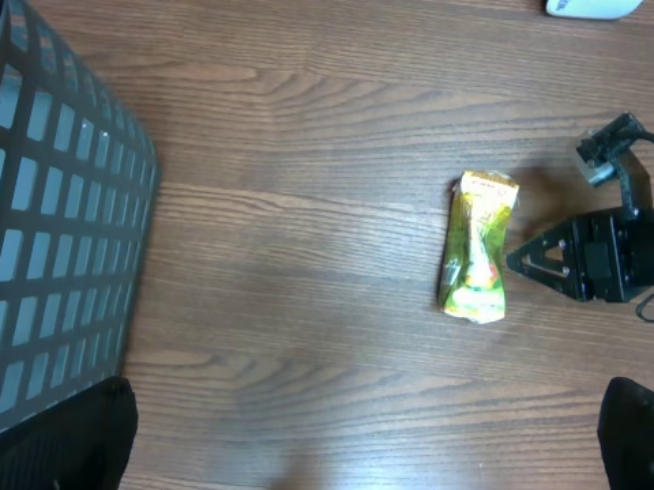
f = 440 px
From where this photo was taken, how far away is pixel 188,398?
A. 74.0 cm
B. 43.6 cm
B
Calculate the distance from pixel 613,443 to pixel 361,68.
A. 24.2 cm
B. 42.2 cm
B
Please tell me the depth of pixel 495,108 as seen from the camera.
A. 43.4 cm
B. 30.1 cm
A
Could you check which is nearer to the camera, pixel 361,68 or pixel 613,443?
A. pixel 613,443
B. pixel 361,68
A
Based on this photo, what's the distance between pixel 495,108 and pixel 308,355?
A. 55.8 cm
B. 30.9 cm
B
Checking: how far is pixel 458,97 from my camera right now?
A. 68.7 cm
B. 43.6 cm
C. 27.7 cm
B
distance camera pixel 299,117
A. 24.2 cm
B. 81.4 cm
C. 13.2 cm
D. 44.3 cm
D
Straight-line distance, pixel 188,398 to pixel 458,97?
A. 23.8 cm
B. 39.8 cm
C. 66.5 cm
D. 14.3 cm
B
